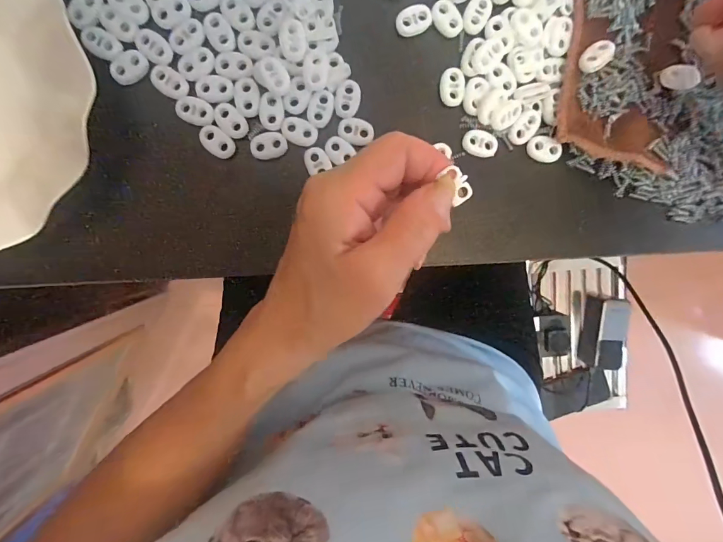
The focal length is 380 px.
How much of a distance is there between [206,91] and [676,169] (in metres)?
0.31

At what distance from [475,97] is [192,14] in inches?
7.04

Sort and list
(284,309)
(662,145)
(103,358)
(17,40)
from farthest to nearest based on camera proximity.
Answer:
(103,358), (662,145), (17,40), (284,309)

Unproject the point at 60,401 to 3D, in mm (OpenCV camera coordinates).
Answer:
(-530, 229, 668)

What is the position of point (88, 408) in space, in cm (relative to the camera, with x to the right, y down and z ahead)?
(-52.9, 26.7, 73.7)

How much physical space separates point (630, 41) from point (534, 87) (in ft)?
0.22

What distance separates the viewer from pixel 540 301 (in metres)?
0.71

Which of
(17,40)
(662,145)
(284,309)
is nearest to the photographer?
(284,309)

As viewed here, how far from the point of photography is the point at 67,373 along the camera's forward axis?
0.68 metres

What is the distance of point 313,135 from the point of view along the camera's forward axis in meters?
0.24

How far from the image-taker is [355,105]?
23.8 centimetres

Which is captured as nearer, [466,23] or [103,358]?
[466,23]

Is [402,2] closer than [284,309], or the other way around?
[284,309]

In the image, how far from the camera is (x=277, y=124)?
0.773 ft

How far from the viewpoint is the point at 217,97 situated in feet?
0.76

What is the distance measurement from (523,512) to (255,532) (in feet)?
0.42

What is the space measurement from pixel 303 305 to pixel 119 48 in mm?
196

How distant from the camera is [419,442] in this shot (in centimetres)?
22.9

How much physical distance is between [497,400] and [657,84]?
0.25 meters

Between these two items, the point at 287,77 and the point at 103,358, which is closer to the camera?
the point at 287,77

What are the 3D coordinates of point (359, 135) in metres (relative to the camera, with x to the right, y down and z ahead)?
(-0.001, -0.086, 0.240)

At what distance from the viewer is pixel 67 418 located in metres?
0.69

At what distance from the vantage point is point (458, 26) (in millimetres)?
236
